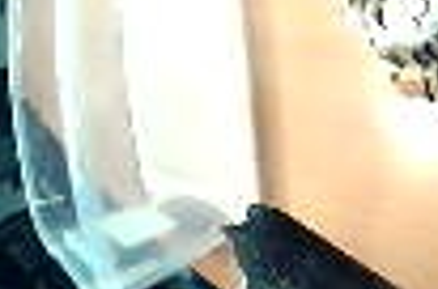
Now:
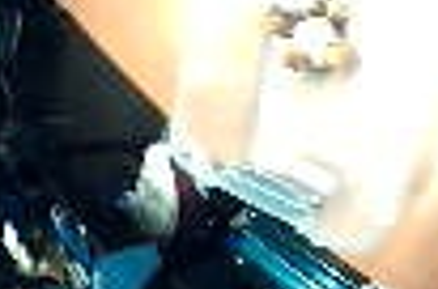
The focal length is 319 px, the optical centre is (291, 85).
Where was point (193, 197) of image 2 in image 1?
hidden
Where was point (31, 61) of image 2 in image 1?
hidden
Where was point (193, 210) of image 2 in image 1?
hidden
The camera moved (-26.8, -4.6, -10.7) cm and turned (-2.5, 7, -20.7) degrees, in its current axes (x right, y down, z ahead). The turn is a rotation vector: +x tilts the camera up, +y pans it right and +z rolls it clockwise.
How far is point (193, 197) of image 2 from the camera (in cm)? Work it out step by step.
Same point in image 1: hidden, so can't triangulate
Depth by eye ~ 125.0 cm
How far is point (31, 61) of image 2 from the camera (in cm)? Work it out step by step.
Same point in image 1: hidden, so can't triangulate
Depth by eye ~ 321.8 cm
